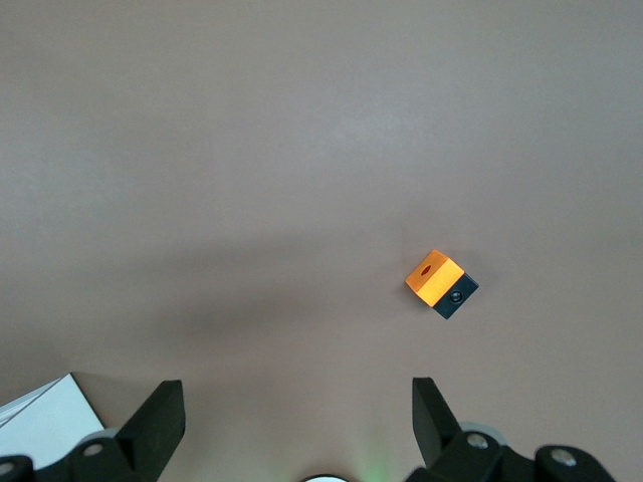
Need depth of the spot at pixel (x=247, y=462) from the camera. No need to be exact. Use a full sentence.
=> The distance between the lens and the spot at pixel (x=247, y=462) is 69 centimetres.
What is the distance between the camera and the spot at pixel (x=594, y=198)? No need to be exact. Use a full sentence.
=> From where the picture was taken, the spot at pixel (x=594, y=198) is about 62 centimetres away.
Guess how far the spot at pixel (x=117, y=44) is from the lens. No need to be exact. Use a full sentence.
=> The spot at pixel (x=117, y=44) lies at roughly 57 centimetres from the camera.
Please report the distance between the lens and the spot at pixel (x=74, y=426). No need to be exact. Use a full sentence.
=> The spot at pixel (x=74, y=426) appears at a camera distance of 61 centimetres.
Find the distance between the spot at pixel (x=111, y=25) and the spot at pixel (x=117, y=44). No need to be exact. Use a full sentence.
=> Measured in 3D, the distance from the spot at pixel (x=111, y=25) to the spot at pixel (x=117, y=44) is 3 centimetres.
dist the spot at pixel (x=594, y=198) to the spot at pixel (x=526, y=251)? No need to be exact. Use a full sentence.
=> The segment joining the spot at pixel (x=594, y=198) and the spot at pixel (x=526, y=251) has a length of 14 centimetres.
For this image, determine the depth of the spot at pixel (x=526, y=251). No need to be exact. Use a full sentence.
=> In camera coordinates, the spot at pixel (x=526, y=251) has a depth of 63 centimetres.
